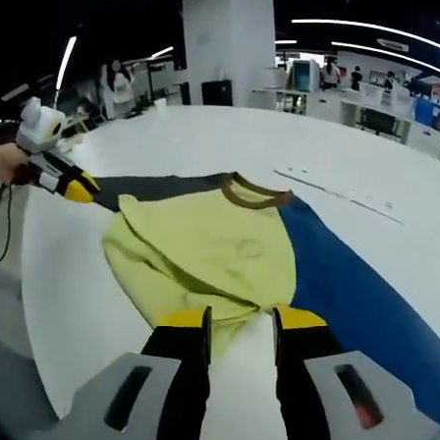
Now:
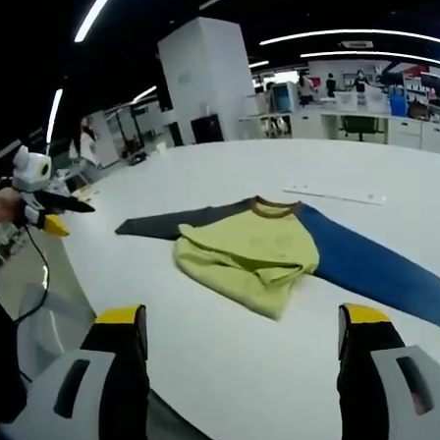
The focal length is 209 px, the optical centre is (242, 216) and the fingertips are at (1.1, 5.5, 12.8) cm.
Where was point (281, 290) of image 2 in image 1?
[218, 334]
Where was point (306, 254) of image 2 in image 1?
[276, 281]
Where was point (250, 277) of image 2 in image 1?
[179, 298]
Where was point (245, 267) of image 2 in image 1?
[178, 280]
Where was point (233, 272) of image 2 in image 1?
[161, 282]
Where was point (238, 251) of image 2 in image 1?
[172, 253]
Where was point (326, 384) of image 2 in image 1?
out of view
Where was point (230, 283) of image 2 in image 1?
[149, 299]
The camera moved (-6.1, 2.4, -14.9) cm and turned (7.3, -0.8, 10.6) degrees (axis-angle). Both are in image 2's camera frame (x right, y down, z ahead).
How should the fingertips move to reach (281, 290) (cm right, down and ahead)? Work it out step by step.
Match in image 1: (218, 334)
Lens distortion: too large to triangulate
Depth by eye ≈ 31.0 cm
Right of the camera ≈ 6.1 cm
Down from the camera ≈ 11.6 cm
From the fingertips = (right, down, depth) − fingertips = (6.1, 11.6, 31.0) − (1.1, 5.5, 12.8) = (5.0, 6.1, 18.2) cm
Between the fingers? no
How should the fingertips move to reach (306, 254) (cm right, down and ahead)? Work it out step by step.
Match in image 1: (276, 281)
Lens distortion: small
Without the rotation = (276, 281) rotated by (-7.3, 0.8, -10.6) degrees = (295, 303)
Parallax in y = 303 − 254 = 49 px
Pixels from centre = 303 − 216 = 87 px
Depth = (focal length × move down − pixels from centre × move ahead) ÷ parallax = (209 × 2.4 − 87 × (-14.9)) ÷ 49 = (501.6 − (-1296.3)) ÷ 49 = 1797.9 ÷ 49 = 36.7 cm
Right of the camera ≈ 11.9 cm
Down from the camera ≈ 7.0 cm
From the fingertips = (right, down, depth) − fingertips = (11.9, 7.0, 36.7) − (1.1, 5.5, 12.8) = (10.8, 1.5, 23.9) cm
Between the fingers? no
